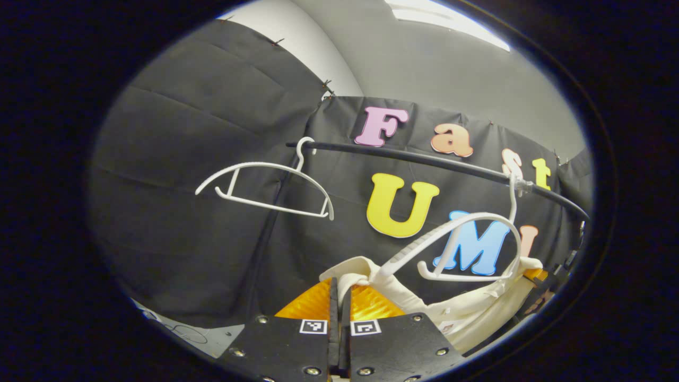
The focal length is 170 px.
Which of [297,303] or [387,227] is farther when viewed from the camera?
[387,227]

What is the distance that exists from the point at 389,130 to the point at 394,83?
1677 millimetres

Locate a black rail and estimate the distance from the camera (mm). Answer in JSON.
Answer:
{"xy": [424, 162], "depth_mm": 313}

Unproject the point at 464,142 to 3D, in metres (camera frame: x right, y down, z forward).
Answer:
(0.558, -0.257, 0.566)

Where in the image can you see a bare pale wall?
(297, 53)

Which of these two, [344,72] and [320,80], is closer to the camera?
[320,80]

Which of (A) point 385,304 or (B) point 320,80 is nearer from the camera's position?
(A) point 385,304

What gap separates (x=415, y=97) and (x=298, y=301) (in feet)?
8.469

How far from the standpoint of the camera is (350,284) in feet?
0.358

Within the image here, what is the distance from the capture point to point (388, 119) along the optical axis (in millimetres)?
783

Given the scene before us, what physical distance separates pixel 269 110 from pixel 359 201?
742 millimetres

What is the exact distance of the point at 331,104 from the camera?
2.941 ft

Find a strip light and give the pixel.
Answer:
[445,16]

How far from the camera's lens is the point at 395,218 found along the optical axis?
0.637m

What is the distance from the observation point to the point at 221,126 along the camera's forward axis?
1.899 feet

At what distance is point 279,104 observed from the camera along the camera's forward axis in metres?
0.828

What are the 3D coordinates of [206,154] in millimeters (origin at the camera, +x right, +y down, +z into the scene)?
(-581, -199, 555)

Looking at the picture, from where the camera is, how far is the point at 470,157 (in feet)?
1.799

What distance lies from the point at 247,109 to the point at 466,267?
1240 mm

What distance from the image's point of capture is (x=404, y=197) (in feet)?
2.112
